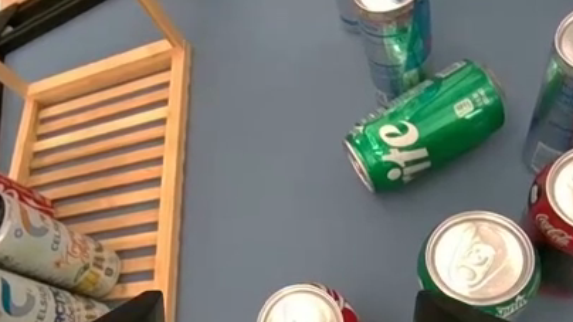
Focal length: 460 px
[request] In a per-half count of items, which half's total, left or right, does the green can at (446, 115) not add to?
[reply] left
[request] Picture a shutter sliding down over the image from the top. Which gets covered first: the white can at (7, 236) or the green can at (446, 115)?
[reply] the green can
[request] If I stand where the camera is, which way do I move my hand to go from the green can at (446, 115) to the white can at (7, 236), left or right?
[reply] left
